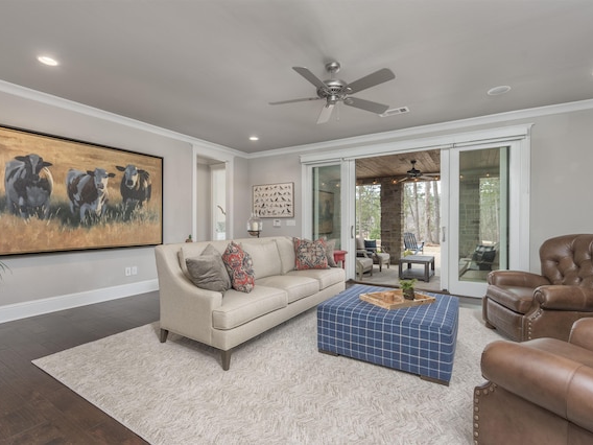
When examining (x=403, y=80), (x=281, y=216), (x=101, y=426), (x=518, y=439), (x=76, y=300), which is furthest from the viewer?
(x=281, y=216)

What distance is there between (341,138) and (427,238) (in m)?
6.86

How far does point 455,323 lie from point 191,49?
318 cm

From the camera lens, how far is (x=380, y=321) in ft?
7.67

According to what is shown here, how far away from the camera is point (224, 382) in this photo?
2.15m

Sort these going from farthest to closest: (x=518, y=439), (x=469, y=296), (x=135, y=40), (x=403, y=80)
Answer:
1. (x=469, y=296)
2. (x=403, y=80)
3. (x=135, y=40)
4. (x=518, y=439)

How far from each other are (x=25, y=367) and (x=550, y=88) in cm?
578

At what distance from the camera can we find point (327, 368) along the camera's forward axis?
2.38 m

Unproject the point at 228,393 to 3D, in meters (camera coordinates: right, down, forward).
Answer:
(-0.46, 1.16, 2.02)

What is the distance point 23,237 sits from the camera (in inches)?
132

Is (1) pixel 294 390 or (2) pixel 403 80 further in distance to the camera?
(2) pixel 403 80

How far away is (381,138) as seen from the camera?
522 centimetres

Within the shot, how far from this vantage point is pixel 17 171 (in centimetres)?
328

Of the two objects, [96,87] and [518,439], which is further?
[96,87]

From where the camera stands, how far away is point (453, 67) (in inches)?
117

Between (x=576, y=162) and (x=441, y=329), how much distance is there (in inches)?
137

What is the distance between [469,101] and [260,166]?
4042mm

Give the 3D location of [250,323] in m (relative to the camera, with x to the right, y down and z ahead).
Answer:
(-0.40, 0.86, 2.56)

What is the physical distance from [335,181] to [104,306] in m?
4.22

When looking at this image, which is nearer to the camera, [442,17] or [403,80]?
[442,17]

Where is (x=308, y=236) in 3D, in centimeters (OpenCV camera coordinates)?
(23, 28, 595)

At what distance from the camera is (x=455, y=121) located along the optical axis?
4585 millimetres

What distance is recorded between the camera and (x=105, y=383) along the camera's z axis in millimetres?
2105
